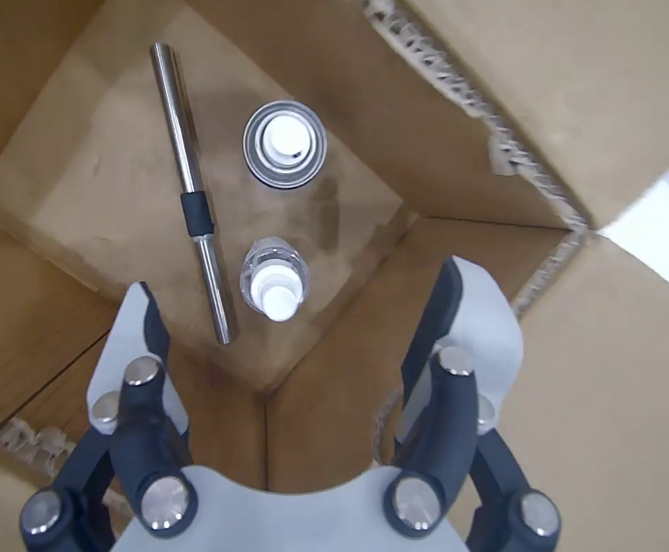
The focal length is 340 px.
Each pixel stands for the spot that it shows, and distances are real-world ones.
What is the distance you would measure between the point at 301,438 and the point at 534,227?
191mm

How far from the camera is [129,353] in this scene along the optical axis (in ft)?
0.288

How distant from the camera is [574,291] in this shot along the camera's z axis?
0.155 meters

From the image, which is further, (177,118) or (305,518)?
(177,118)

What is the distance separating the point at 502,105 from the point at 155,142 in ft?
0.757

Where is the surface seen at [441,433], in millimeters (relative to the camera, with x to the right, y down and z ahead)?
(20, 31, 69)

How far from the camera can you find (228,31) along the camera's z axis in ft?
0.716

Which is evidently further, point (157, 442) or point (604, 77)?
point (604, 77)

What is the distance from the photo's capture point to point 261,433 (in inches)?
10.57

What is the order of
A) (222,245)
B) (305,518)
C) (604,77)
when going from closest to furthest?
(305,518) → (604,77) → (222,245)

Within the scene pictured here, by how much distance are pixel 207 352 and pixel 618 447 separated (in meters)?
0.273

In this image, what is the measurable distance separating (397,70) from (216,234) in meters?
0.183

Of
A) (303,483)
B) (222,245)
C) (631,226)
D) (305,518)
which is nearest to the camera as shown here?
(305,518)

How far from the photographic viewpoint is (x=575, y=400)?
16.0 cm

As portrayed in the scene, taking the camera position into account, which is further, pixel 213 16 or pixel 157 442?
pixel 213 16

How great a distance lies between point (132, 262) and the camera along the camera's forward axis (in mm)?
257

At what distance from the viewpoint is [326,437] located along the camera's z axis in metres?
0.212

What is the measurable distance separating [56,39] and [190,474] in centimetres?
28.5

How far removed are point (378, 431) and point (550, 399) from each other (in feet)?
0.266

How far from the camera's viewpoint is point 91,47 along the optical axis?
8.31 inches

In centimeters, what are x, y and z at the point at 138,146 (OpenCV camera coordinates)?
(-14.8, -9.6, 23.5)

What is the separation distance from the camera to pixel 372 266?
29.9cm

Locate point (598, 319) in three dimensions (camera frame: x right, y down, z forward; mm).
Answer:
(118, 20, 157)
